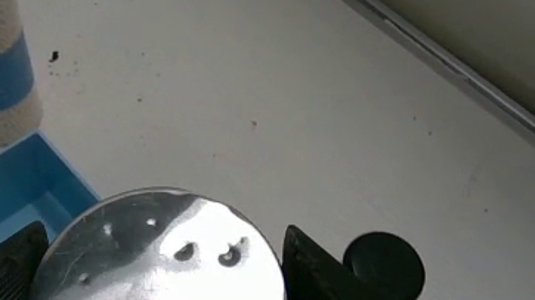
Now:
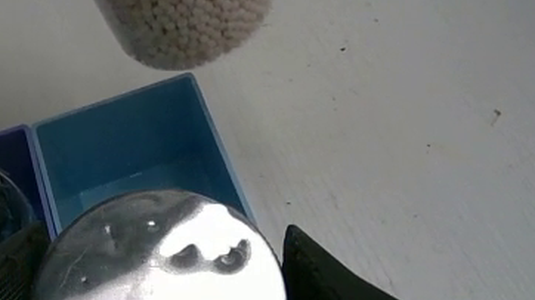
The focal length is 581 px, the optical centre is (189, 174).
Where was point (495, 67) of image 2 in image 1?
[245, 92]
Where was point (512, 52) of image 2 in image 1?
[253, 80]
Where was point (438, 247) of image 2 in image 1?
hidden
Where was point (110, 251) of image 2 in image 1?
moved
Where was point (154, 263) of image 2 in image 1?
moved
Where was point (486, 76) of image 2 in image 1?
[241, 99]
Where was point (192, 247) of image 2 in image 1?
moved
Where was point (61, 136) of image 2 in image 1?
out of view
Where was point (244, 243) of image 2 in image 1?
moved
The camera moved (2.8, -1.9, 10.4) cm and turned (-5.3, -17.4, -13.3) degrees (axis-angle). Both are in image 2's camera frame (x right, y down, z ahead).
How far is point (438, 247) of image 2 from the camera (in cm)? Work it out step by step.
In image 1: hidden, so can't triangulate
Depth by eye ≈ 28.5 cm
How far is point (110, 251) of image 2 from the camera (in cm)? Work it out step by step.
In image 1: it moved, so can't triangulate
Depth by eye ≈ 12.7 cm
